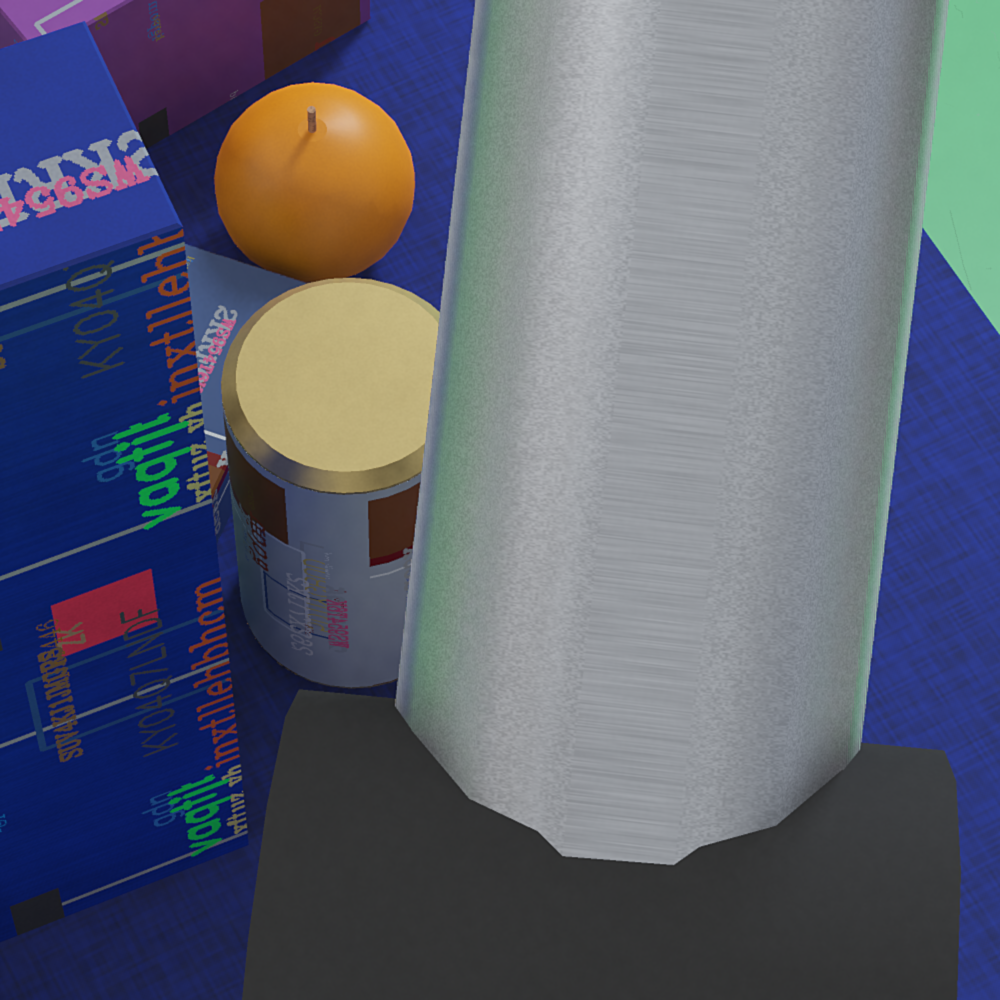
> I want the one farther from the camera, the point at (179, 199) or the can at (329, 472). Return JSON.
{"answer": "point at (179, 199)"}
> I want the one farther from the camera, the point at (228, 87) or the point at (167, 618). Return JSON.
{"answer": "point at (228, 87)"}
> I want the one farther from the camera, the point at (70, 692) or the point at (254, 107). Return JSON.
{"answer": "point at (254, 107)"}
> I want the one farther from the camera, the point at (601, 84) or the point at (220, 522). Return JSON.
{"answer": "point at (220, 522)"}
